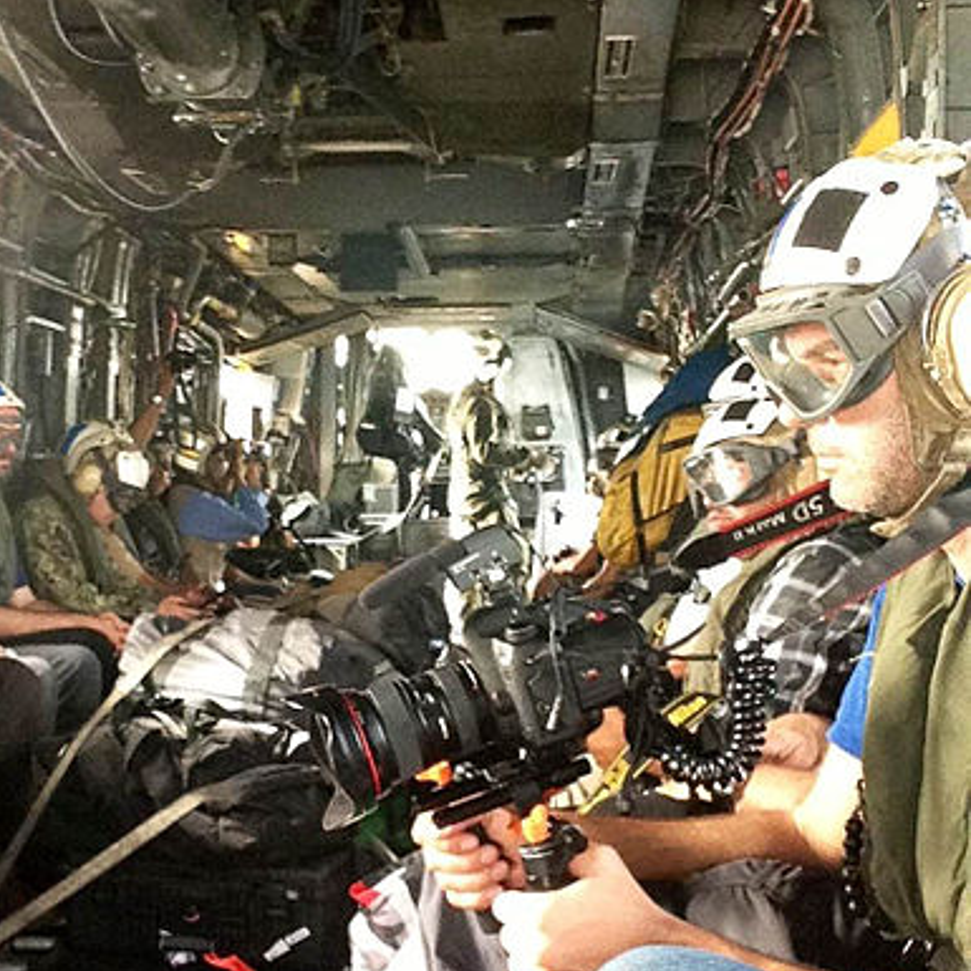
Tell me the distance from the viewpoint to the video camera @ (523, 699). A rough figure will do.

1.5 m

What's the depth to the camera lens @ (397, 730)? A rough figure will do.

1.5 m

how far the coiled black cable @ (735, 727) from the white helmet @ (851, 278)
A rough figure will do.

0.4 m

